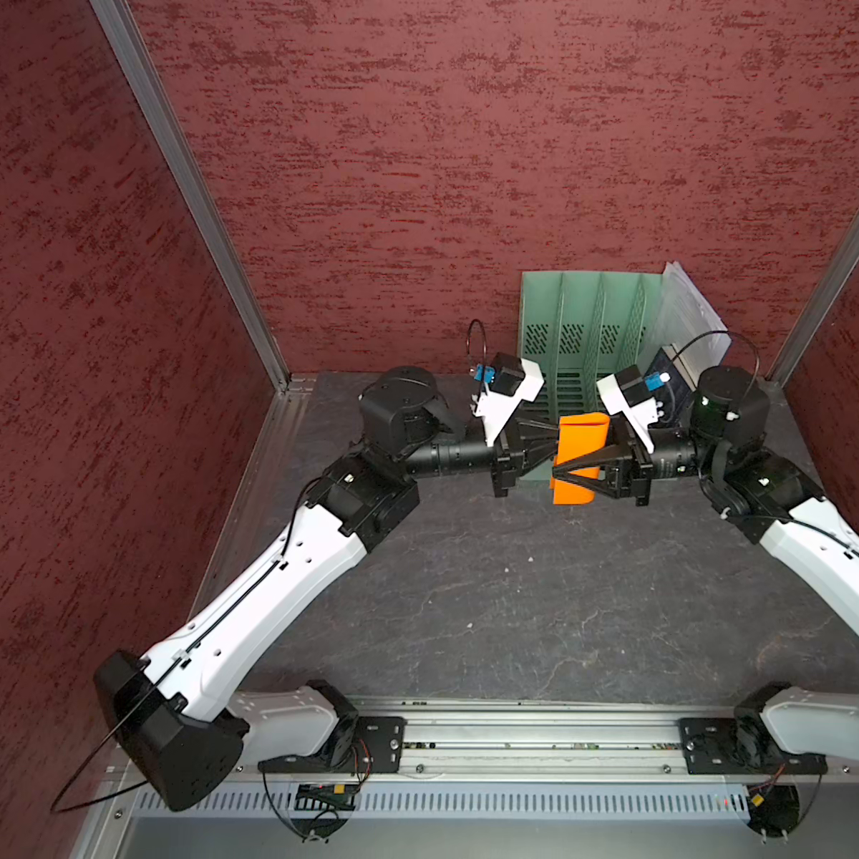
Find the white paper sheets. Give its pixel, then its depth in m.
(688, 324), 0.985 m
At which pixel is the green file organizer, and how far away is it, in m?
(585, 326), 1.148 m
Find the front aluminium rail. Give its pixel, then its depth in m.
(451, 743), 0.770 m
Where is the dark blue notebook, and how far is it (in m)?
(661, 365), 1.041 m
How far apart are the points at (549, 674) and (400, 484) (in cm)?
48.2
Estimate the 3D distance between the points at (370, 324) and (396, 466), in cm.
73.5
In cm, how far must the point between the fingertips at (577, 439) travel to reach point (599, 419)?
3.6
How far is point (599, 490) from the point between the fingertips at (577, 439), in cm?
6.3
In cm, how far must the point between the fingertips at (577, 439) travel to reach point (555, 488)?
6.6
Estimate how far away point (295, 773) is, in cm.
72.9
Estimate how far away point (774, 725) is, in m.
0.630
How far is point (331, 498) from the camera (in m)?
0.486
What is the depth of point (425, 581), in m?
0.918
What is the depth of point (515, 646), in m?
0.849
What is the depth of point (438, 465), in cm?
55.0
